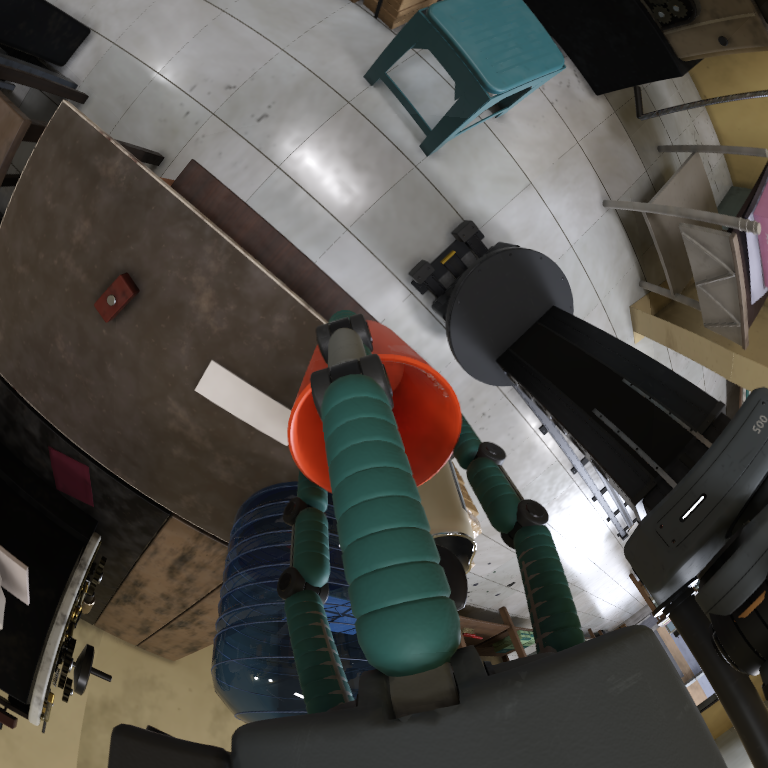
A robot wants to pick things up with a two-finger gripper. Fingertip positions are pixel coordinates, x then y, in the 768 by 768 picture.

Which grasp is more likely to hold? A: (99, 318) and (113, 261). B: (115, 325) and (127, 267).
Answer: B

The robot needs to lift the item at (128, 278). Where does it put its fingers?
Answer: [[108, 281], [129, 312]]

